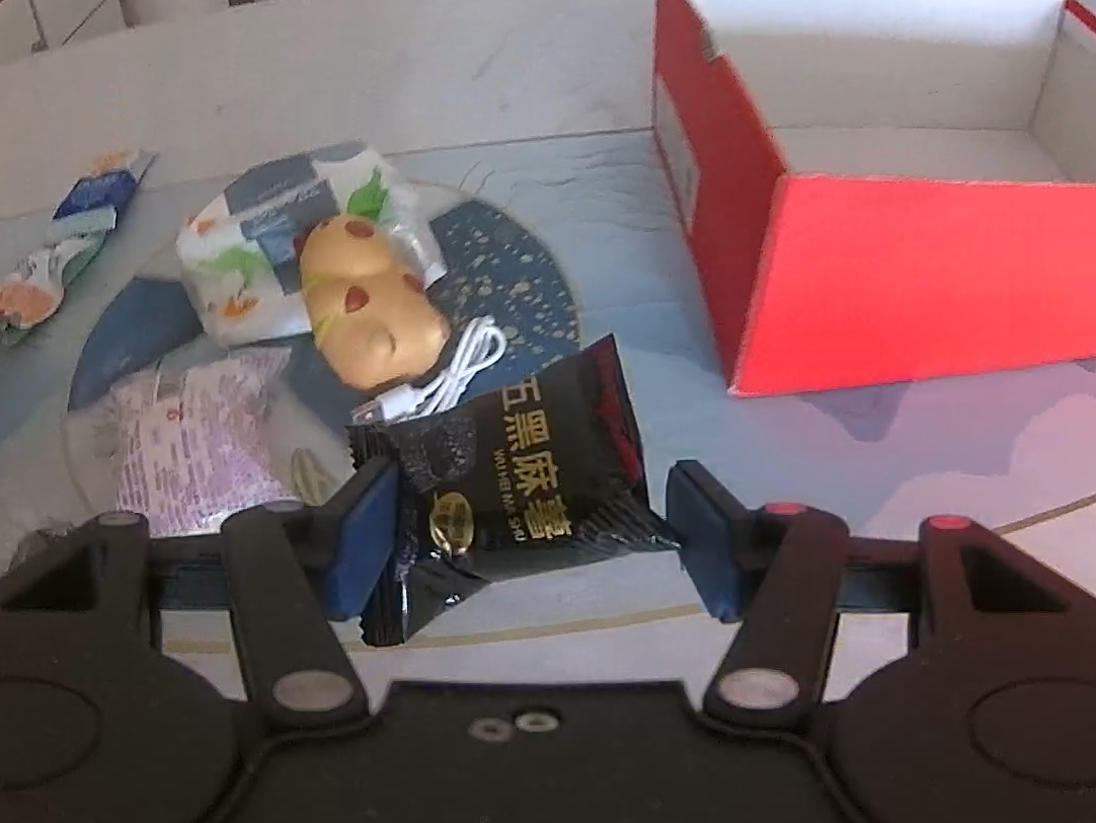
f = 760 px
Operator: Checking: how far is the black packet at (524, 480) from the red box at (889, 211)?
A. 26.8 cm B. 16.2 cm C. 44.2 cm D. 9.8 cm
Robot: B.
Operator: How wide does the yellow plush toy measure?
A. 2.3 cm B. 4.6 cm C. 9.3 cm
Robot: B.
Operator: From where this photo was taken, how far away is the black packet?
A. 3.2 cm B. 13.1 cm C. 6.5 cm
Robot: B.
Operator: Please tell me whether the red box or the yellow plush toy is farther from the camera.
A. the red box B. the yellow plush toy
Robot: B.
